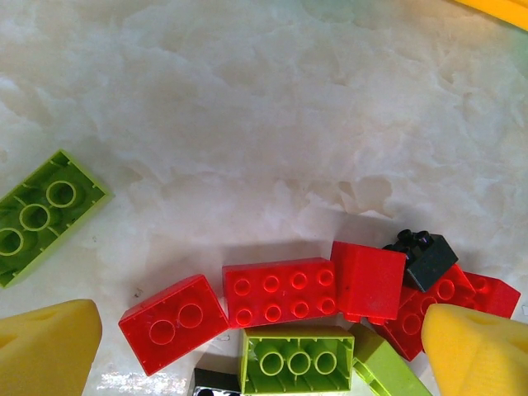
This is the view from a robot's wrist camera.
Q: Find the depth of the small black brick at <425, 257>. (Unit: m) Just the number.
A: 0.189
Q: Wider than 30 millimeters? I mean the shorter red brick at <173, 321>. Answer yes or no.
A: Yes.
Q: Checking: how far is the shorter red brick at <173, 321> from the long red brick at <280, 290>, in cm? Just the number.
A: 5.9
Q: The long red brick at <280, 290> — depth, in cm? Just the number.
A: 17.9
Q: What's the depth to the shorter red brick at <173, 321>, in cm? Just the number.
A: 16.6
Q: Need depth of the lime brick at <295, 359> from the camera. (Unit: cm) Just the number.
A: 18.4
